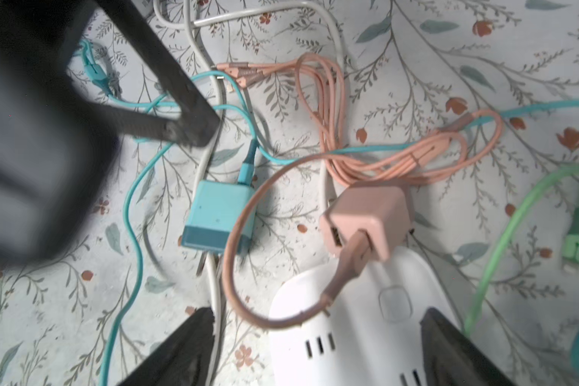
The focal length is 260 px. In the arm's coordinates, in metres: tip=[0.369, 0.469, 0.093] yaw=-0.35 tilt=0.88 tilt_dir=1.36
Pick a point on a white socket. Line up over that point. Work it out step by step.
White socket: at (360, 340)
Spot straight below the gripper: (316, 320)
Offset right in the picture ≈ 0.015 m
Offset up in the picture ≈ -0.013 m
Picture right, in the arm's axes = (cos(yaw), sin(yaw)) = (cos(-0.35), sin(-0.35)) = (0.939, -0.343)
Picture up, in the arm's axes = (-sin(yaw), cos(yaw)) = (0.343, 0.939)
Move = offset right × picture right + offset up × picture up = 0.015 × (0.939, -0.343) + (-0.013) × (0.343, 0.939) = (0.010, -0.017) m
Target = tip + move = (0.369, 0.469) + (0.010, -0.017) = (0.379, 0.452) m
Length of the move = √(0.010² + (-0.017)²) = 0.01972 m
Lined up already (within 0.02 m)? 0.01972 < 0.02, so yes
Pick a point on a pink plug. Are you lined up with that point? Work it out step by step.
Pink plug: at (368, 218)
Spot straight below the gripper: (316, 320)
Offset right in the picture ≈ 0.024 m
Offset up in the picture ≈ 0.041 m
Picture right, in the arm's axes = (cos(yaw), sin(yaw)) = (cos(-0.35), sin(-0.35)) = (0.939, -0.343)
Picture up, in the arm's axes = (-sin(yaw), cos(yaw)) = (0.343, 0.939)
Move = offset right × picture right + offset up × picture up = 0.024 × (0.939, -0.343) + 0.041 × (0.343, 0.939) = (0.037, 0.030) m
Target = tip + move = (0.369, 0.469) + (0.037, 0.030) = (0.406, 0.499) m
Length of the move = √(0.037² + 0.030²) = 0.048 m
Lined up (within 0.02 m)? 0.048 ≥ 0.02, so no
